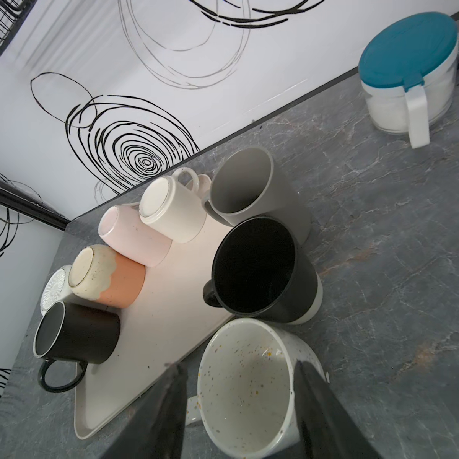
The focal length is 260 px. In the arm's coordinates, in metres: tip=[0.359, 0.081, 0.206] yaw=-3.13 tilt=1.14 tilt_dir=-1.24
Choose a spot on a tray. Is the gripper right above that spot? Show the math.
Tray: at (170, 321)
Where the gripper would land: (356, 391)
Offset right in the picture: about -0.251 m
Offset up in the picture: about 0.094 m
Picture right, in the arm's axes = (cos(yaw), sin(yaw)) = (cos(-3.13), sin(-3.13)) = (-1.000, -0.012)
Picture up, in the arm's axes = (-sin(yaw), cos(yaw)) = (0.012, -1.000)
Move = offset right * picture right + offset up * picture up = -0.251 * (-1.000, -0.012) + 0.094 * (0.012, -1.000) = (0.252, -0.091) m
New position = tip + move = (0.359, 0.081) + (0.252, -0.091) = (0.611, -0.010) m
Length of the move = sqrt(0.252^2 + (-0.091)^2) = 0.268 m
Lined up (within 0.02 m)? 0.268 >= 0.02, so no
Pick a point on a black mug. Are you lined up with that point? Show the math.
Black mug: at (78, 332)
Where the gripper would land: (356, 391)
Offset right in the picture: about -0.373 m
Offset up in the picture: about 0.080 m
Picture right, in the arm's axes = (cos(yaw), sin(yaw)) = (cos(-3.13), sin(-3.13)) = (-1.000, -0.012)
Picture up, in the arm's axes = (-sin(yaw), cos(yaw)) = (0.012, -1.000)
Move = offset right * picture right + offset up * picture up = -0.373 * (-1.000, -0.012) + 0.080 * (0.012, -1.000) = (0.374, -0.076) m
New position = tip + move = (0.359, 0.081) + (0.374, -0.076) = (0.733, 0.005) m
Length of the move = sqrt(0.374^2 + (-0.076)^2) = 0.382 m
Lined up (within 0.02 m)? 0.382 >= 0.02, so no
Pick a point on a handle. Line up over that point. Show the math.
Handle: at (42, 371)
Where the gripper would land: (356, 391)
Offset right in the picture: about -0.425 m
Offset up in the picture: about 0.032 m
Picture right, in the arm's axes = (cos(yaw), sin(yaw)) = (cos(-3.13), sin(-3.13)) = (-1.000, -0.012)
Picture up, in the arm's axes = (-sin(yaw), cos(yaw)) = (0.012, -1.000)
Move = offset right * picture right + offset up * picture up = -0.425 * (-1.000, -0.012) + 0.032 * (0.012, -1.000) = (0.425, -0.027) m
New position = tip + move = (0.359, 0.081) + (0.425, -0.027) = (0.784, 0.054) m
Length of the move = sqrt(0.425^2 + (-0.027)^2) = 0.426 m
Lined up before the move (within 0.02 m)? 0.426 >= 0.02, so no
